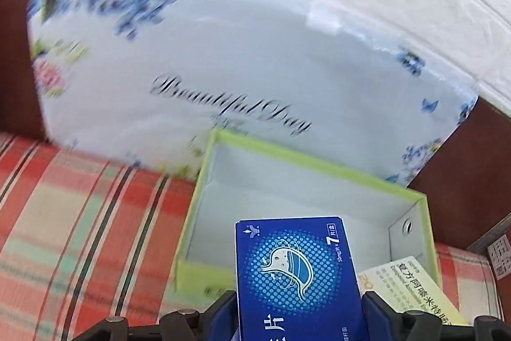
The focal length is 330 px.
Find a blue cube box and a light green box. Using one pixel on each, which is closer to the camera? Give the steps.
Blue cube box: pixel (303, 326), depth: about 13.2 cm
Light green box: pixel (249, 178), depth: about 39.5 cm
Comparison: 13.2 < 39.5
Closer to the camera: blue cube box
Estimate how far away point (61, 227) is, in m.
0.300
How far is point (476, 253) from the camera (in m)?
0.556
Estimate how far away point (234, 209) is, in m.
0.397
